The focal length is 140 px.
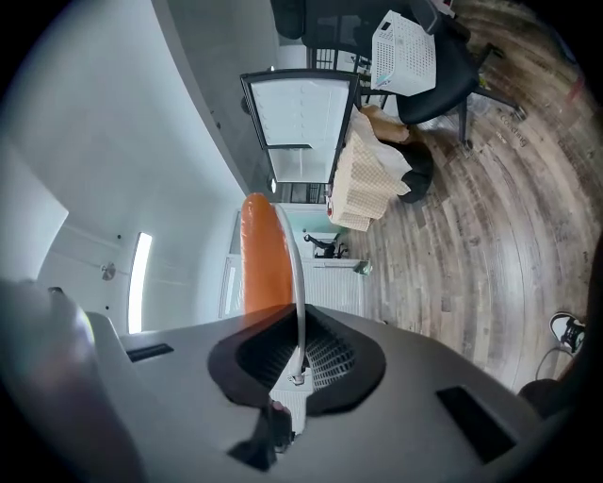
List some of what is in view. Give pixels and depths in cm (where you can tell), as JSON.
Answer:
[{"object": "carrot", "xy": [266, 254], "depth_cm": 10.8}, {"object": "door", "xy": [302, 109], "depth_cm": 46.5}, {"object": "basket", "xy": [407, 39]}, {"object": "plate", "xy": [300, 274]}]

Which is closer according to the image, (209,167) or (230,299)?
(209,167)

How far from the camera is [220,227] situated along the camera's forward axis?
2.422 m

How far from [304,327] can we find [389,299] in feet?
5.400

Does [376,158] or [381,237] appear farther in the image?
[381,237]

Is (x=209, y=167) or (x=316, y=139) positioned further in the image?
(x=209, y=167)

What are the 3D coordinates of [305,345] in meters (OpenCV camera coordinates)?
(0.003, 0.085, 0.096)

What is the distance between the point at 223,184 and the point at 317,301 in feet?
7.910

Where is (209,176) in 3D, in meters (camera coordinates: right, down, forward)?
(-1.482, -0.972, 1.936)

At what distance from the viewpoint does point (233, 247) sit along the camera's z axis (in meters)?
2.347

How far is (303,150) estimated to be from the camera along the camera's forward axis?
0.963m

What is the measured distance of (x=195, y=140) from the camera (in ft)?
4.159

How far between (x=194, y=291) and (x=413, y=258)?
3.072 metres

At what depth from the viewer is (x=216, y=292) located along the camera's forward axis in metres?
2.044

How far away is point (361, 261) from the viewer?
2.028 metres

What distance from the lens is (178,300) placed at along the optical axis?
1.777 meters

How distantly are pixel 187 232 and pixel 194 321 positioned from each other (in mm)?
1586

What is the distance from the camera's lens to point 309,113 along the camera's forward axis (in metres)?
0.482
